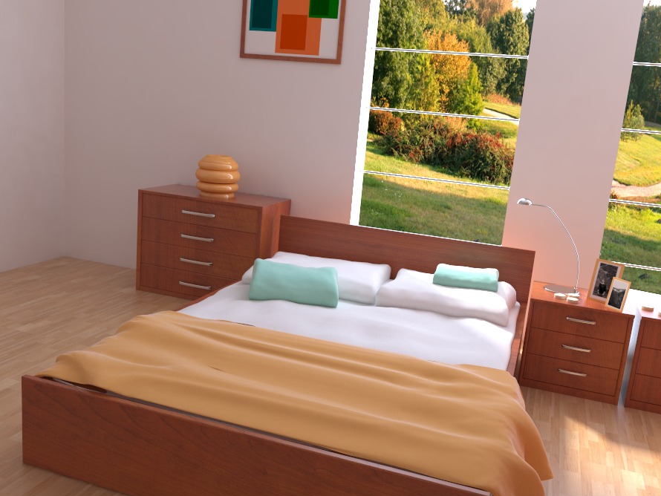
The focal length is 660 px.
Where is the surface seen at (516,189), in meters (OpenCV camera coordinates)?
(1.02, -0.32, 3.60)

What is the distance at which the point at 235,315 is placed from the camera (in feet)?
8.98

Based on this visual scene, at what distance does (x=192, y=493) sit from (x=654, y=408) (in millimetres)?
2079

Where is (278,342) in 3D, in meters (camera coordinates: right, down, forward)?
(-0.19, 0.35, 2.40)

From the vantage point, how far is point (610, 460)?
2.44 meters

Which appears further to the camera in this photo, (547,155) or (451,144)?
(451,144)

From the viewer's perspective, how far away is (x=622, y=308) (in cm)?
286

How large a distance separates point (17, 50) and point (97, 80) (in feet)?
1.66

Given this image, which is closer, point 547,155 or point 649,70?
point 547,155

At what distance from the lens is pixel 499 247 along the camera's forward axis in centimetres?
344

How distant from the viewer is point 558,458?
2.42m

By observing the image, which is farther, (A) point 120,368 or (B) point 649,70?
(B) point 649,70

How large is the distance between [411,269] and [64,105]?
8.65 feet

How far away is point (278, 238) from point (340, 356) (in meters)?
1.62

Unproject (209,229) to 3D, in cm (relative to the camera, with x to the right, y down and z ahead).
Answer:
(-70, -11, 381)

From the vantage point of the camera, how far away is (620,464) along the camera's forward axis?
2419mm

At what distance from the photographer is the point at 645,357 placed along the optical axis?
287 cm

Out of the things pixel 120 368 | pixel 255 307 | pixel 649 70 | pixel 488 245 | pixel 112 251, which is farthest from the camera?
pixel 649 70

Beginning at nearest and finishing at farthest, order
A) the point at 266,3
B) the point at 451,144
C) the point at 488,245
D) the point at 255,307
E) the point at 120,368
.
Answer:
the point at 120,368 → the point at 255,307 → the point at 488,245 → the point at 266,3 → the point at 451,144

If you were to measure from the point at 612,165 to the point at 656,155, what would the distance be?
2025 mm

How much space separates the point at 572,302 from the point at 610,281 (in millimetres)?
212

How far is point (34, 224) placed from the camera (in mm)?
4378

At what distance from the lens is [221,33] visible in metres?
4.01
